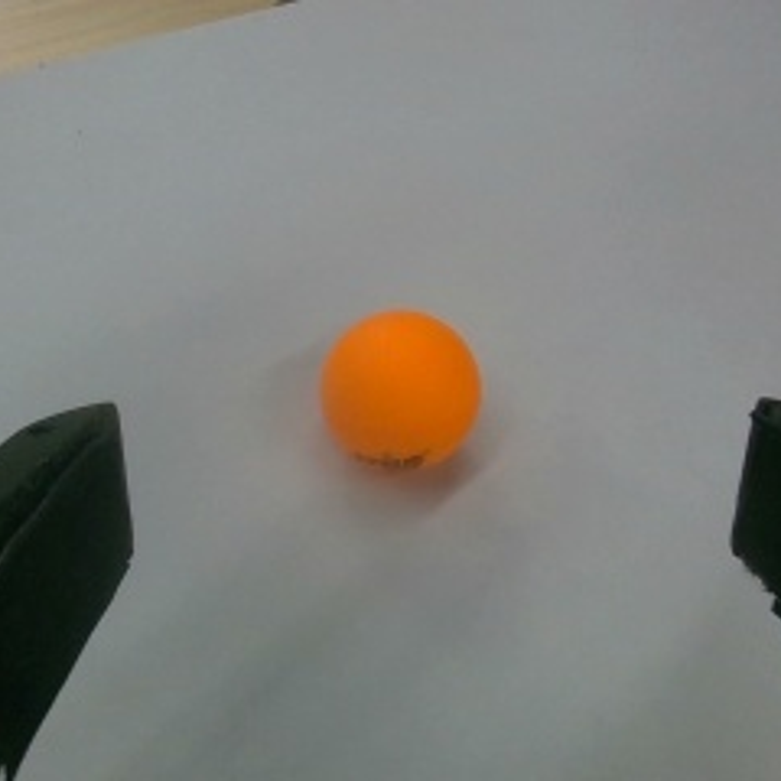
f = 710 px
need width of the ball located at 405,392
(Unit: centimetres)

~3.7cm

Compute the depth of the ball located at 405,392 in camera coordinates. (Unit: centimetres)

~16.2cm

